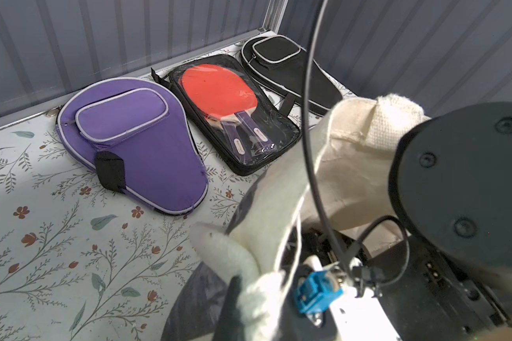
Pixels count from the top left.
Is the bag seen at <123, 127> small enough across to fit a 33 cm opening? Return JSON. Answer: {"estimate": true}
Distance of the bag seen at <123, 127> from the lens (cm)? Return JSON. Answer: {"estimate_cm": 44.1}
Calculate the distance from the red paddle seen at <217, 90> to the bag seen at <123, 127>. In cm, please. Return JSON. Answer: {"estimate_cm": 19.2}
